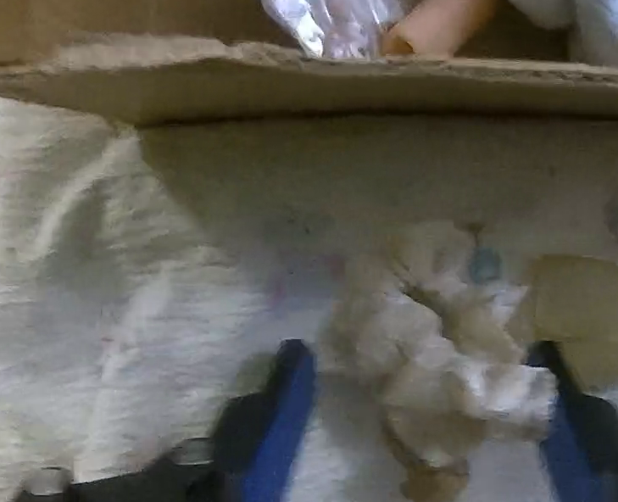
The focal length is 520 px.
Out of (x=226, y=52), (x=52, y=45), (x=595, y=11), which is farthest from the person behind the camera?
(x=595, y=11)

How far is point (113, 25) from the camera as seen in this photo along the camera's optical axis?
115 mm

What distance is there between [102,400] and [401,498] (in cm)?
8.2

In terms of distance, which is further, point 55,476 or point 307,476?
point 307,476

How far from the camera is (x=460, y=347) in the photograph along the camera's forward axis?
10.7 cm

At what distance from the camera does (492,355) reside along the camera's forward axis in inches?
4.07

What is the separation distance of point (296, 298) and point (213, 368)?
2.8 cm

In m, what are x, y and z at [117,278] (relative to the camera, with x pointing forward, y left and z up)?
(0.129, 0.050, -0.008)

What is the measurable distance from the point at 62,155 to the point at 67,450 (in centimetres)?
8.0

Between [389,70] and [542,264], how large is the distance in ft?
0.323

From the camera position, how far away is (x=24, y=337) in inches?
5.00

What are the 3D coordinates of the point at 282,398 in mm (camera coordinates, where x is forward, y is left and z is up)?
(101, 6, -29)

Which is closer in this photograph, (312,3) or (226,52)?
(226,52)

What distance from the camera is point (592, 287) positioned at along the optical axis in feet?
0.438

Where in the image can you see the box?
[427,87]

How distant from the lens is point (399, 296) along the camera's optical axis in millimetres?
116

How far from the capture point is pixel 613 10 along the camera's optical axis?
10.7cm

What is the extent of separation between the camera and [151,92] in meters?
0.083

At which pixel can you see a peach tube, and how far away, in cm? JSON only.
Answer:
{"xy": [444, 24], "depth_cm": 12.8}

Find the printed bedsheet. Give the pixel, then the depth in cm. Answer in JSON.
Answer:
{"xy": [3, 316], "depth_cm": 12.6}
